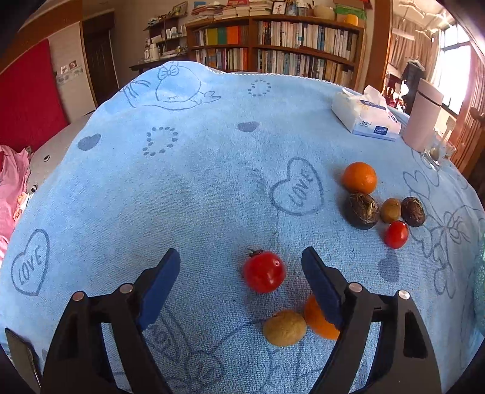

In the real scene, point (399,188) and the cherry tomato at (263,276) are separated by 22 cm, point to point.
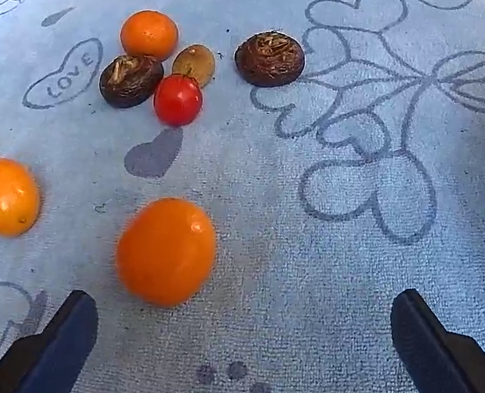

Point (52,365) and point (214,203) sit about 11 cm from each other.
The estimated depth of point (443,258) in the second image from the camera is 15 cm.
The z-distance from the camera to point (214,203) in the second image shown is 18 cm.
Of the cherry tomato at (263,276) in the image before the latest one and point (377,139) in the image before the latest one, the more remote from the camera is point (377,139) in the image before the latest one.
